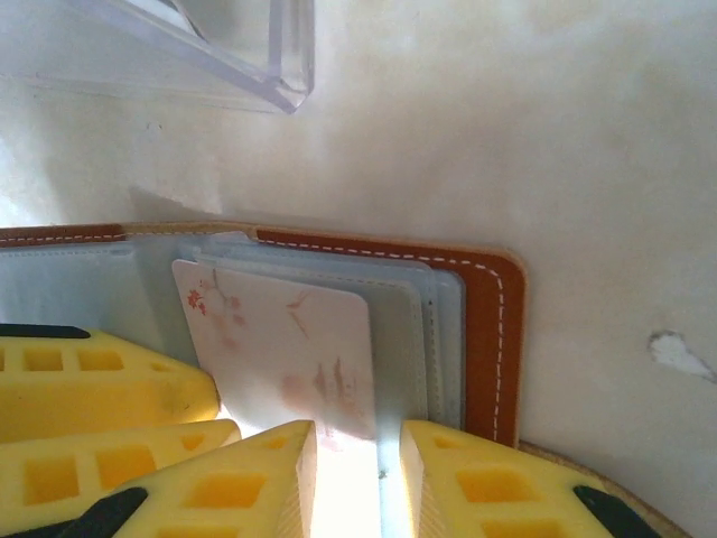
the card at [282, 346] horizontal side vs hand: Left.
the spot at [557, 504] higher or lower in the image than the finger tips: Lower.
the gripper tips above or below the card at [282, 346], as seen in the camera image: Below.
